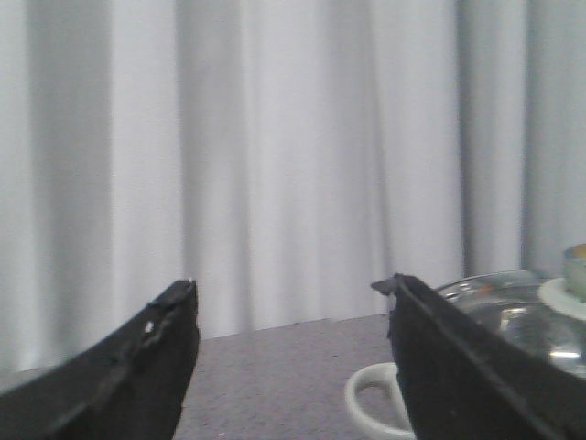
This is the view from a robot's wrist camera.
> If I'm looking through this camera, how far away is pixel (64, 353)?
[A] 62 cm
[B] 30 cm
[A] 62 cm
> If I'm looking through this camera, how far away is pixel (393, 332)?
[A] 16 cm
[B] 11 cm
[B] 11 cm
> If I'm looking through this camera, how far away is pixel (225, 287)?
[A] 34 cm
[B] 123 cm
[C] 65 cm
[C] 65 cm
> If I'm looking through this camera, how far away is pixel (110, 214)?
[A] 61 cm
[B] 111 cm
[C] 34 cm
[D] 19 cm
[A] 61 cm
> If I'm looking through this camera, how far away is pixel (451, 273)?
[A] 67 cm
[B] 38 cm
[C] 22 cm
[D] 117 cm
[A] 67 cm
